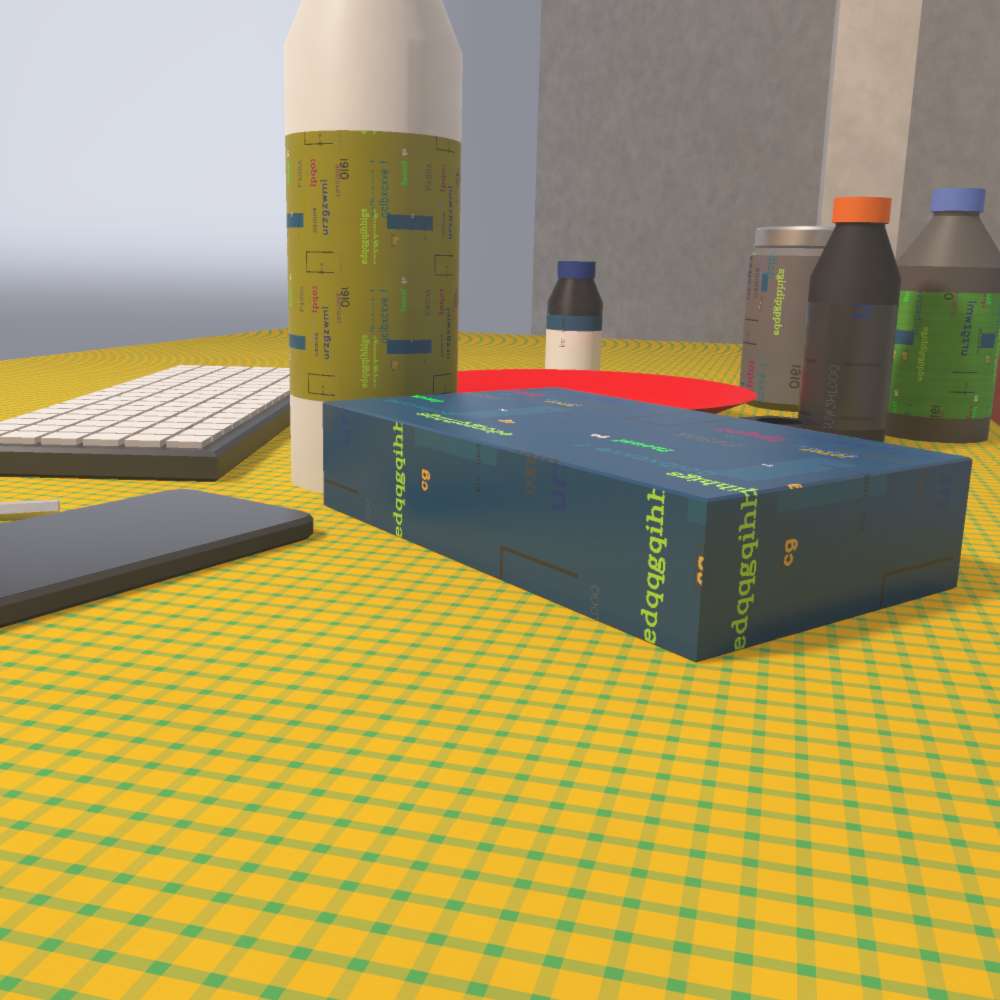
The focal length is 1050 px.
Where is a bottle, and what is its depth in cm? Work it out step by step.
Location: (852, 323)
Edges: (807, 312), (896, 321)
Apparent size = sqrt((896 - 807)^2 + (321 - 312)^2) = 89 px
Actual size: about 4.7 cm
Distance = focal length * actual size / apparent size = 1050 * 4.7 / 89 = 55.4 cm
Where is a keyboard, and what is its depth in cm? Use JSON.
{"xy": [152, 427], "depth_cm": 51.6}
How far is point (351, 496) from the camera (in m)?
0.41
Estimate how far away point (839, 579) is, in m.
0.30
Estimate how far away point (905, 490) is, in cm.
31.4
